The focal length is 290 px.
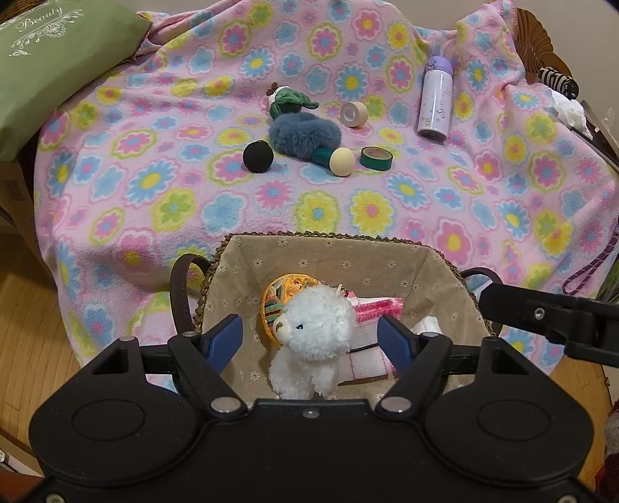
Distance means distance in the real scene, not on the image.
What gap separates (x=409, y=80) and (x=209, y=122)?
400mm

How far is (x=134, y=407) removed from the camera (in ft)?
0.168

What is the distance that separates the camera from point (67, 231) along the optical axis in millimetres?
250

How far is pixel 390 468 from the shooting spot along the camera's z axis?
0.041 meters

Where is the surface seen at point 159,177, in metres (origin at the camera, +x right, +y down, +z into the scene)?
(-0.188, -0.092, 0.312)

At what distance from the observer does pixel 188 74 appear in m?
0.452

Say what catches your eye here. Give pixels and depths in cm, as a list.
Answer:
- white plush dog (320, 329): 18.7 cm
- black ball (258, 156): 33.4 cm
- orange patterned pouch (276, 298): 26.4 cm
- blue furry scrunchie (305, 134): 36.1 cm
- flowered blanket (193, 194): 30.3 cm
- woven basket (328, 239): 29.1 cm

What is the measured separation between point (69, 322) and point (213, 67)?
0.514 m

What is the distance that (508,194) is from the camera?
40.2 centimetres

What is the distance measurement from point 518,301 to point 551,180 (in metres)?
0.379

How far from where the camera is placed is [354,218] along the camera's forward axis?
1.045 feet

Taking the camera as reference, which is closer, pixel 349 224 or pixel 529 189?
pixel 349 224

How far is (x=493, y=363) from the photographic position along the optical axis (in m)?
0.076

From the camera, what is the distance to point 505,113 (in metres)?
0.419

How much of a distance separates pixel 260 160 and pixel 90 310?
0.281 metres

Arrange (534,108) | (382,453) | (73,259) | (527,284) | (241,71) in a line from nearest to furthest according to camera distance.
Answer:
(382,453)
(73,259)
(527,284)
(534,108)
(241,71)

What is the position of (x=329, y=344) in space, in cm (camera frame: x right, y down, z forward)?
(1.1, 6.2, 18.6)
